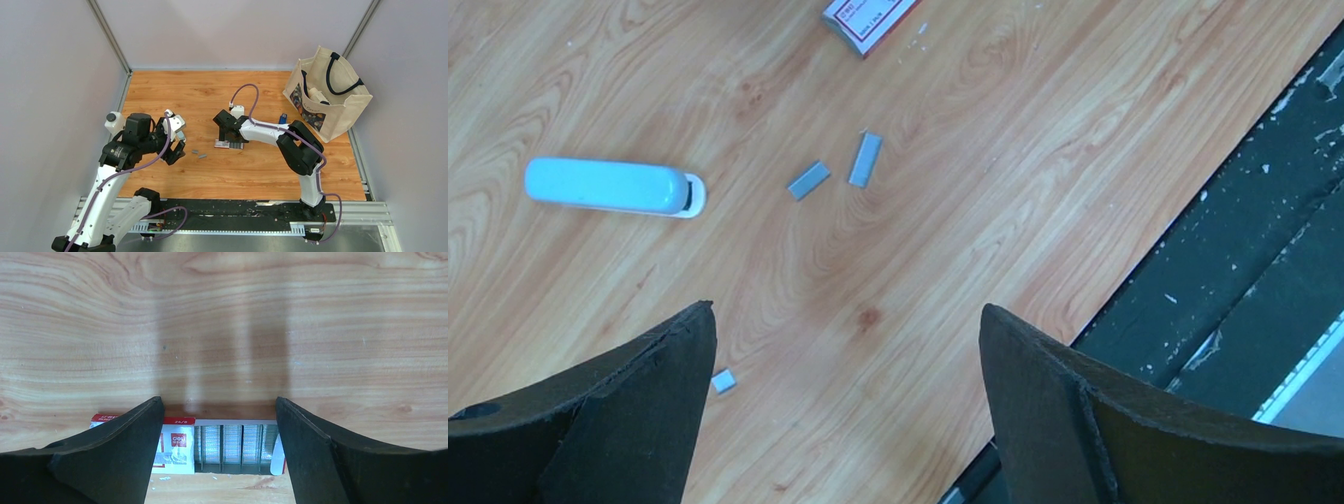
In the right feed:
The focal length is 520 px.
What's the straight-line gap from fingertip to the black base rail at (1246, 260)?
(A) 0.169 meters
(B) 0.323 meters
B
